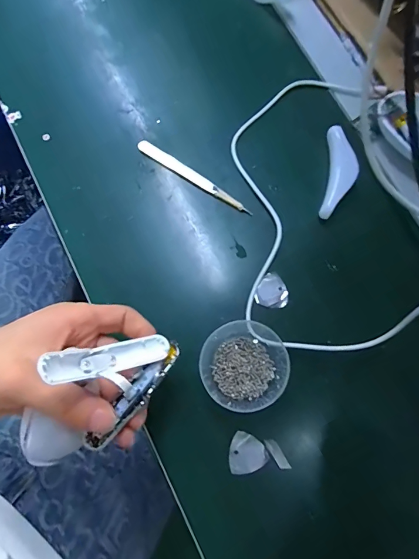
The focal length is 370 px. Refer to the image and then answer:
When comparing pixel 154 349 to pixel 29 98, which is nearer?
pixel 154 349

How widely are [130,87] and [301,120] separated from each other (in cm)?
17.6

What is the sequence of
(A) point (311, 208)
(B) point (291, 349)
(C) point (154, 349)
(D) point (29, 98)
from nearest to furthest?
(C) point (154, 349) < (B) point (291, 349) < (A) point (311, 208) < (D) point (29, 98)

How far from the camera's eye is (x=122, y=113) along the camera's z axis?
372mm

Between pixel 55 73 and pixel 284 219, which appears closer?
pixel 284 219

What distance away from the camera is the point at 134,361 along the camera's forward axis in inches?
9.64

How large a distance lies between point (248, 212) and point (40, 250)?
1.184 ft

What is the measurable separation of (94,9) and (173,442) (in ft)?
1.46

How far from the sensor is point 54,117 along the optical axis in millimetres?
378

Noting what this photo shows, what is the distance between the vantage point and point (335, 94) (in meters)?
0.37

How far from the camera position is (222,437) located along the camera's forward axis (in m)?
0.33

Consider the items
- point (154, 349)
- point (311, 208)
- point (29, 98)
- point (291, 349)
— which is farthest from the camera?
point (29, 98)

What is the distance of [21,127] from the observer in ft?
1.22

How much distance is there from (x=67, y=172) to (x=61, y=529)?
1.151 feet

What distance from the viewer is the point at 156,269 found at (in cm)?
34.4

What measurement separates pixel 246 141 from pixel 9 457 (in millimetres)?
395

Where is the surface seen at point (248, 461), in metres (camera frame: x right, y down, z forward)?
(0.032, 0.147, 0.303)

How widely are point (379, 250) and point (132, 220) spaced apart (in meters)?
0.23

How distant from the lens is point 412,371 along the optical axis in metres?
0.35

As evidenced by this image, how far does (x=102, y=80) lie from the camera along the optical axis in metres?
0.38

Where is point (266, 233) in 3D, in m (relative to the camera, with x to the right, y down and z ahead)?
(0.052, -0.042, 0.341)

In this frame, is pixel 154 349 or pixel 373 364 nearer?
pixel 154 349

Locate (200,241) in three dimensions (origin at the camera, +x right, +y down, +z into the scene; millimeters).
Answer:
(-8, -35, 345)
